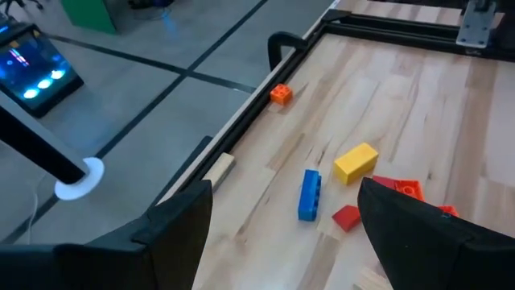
The orange block seen at (282, 93) measures 3.9 centimetres across.
From the camera's viewpoint, the closer of the plain red block seen at (348, 217) and the orange block seen at (282, 93) is the plain red block.
